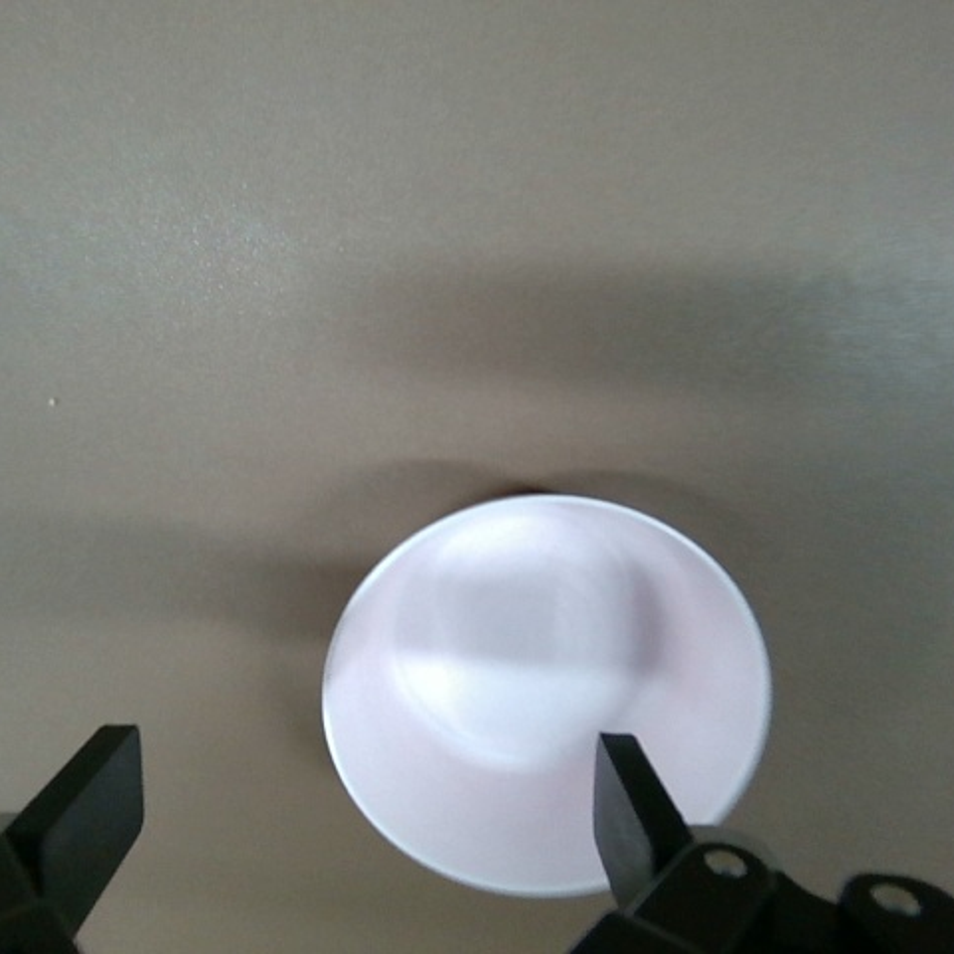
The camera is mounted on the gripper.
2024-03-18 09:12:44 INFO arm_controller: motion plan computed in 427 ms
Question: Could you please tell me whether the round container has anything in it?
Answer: No, it is empty

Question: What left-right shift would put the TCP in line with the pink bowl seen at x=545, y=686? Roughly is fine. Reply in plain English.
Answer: For the fingers to line up with the pink bowl seen at x=545, y=686, the hand should shift 0.05 m to the right.

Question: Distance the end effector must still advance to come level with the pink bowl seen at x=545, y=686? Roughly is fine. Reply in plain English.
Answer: The forward offset of the pink bowl seen at x=545, y=686 from the gripper's fingertips along the gripper's axis is 0.08 m.

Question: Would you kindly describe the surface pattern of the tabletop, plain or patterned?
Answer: Plain, with a slight sheen

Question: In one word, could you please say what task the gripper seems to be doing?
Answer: Grasping

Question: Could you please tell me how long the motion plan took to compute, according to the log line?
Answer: The motion plan took 427 ms to compute.

